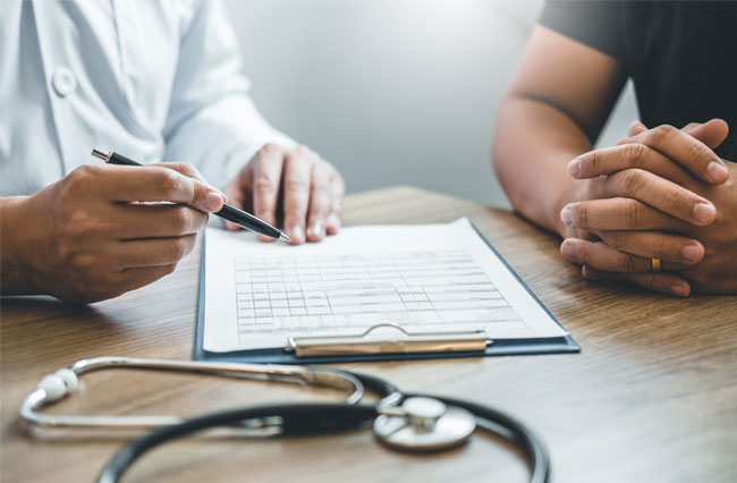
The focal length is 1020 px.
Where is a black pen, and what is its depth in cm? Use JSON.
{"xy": [223, 212], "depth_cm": 68.1}
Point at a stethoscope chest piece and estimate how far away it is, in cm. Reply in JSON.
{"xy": [423, 425], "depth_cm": 50.0}
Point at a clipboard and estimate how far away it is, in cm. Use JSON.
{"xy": [381, 346], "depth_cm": 57.5}
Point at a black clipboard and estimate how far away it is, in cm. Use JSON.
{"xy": [384, 356], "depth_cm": 57.3}
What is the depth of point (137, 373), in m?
0.555
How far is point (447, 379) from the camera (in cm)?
55.5
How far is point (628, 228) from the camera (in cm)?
69.2
